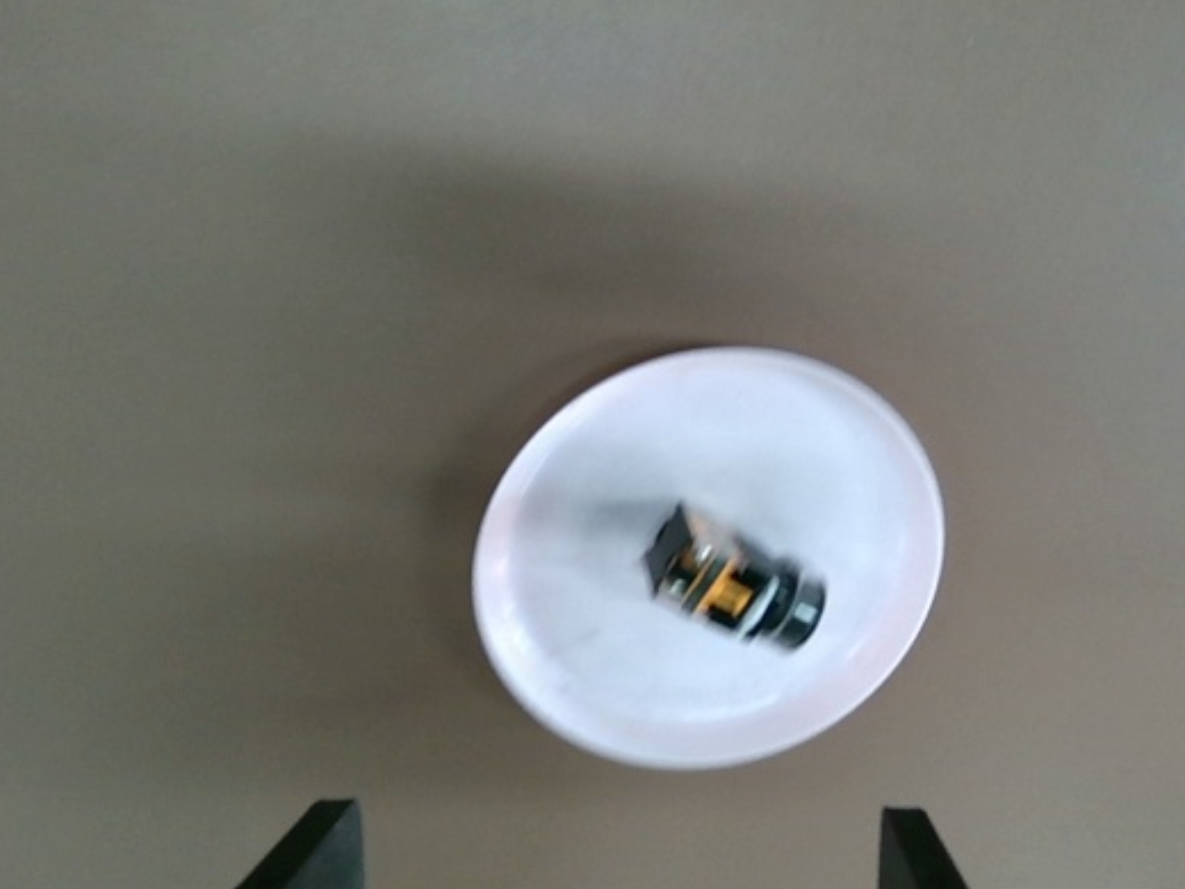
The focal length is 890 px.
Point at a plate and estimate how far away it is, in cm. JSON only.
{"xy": [769, 441], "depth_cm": 34.5}
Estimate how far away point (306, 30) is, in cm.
26.6
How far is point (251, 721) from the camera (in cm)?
36.6
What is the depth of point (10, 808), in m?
0.365
